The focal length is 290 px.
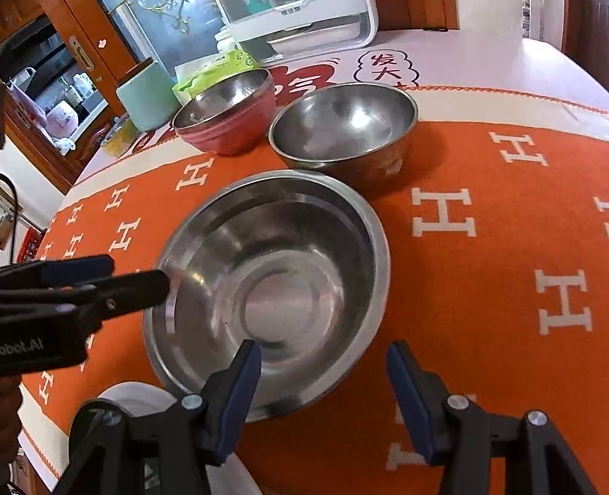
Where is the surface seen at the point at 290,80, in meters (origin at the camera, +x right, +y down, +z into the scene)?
(-0.025, -0.258, 0.388)

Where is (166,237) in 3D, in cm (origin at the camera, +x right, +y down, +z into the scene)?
(-14.0, -1.2, 26.7)

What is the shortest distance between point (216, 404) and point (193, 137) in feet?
0.85

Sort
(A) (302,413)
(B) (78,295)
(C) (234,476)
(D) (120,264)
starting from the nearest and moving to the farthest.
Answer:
(B) (78,295) < (C) (234,476) < (A) (302,413) < (D) (120,264)

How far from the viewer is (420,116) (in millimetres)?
253

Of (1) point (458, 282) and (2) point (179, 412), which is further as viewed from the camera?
(1) point (458, 282)

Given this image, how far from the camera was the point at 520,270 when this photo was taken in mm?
145

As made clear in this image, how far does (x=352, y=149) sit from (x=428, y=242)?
3.57 inches

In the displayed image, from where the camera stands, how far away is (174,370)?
0.444ft

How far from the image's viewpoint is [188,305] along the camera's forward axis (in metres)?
0.18

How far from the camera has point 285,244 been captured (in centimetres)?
19.9

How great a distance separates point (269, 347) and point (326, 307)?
44 mm

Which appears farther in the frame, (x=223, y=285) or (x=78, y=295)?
(x=223, y=285)

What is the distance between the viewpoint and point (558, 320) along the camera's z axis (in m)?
0.12

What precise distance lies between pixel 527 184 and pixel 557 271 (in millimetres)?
79

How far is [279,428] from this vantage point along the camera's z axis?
0.463 feet

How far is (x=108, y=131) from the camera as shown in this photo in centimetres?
126.2

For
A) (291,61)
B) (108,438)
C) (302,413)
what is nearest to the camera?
(108,438)

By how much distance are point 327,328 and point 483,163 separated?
0.18 m

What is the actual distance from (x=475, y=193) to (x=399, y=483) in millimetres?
201

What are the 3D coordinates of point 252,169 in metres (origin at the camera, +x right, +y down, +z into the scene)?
(-0.052, -0.078, 0.277)

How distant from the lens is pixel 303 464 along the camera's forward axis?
12.6 centimetres

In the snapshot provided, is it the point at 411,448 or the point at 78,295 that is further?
the point at 411,448
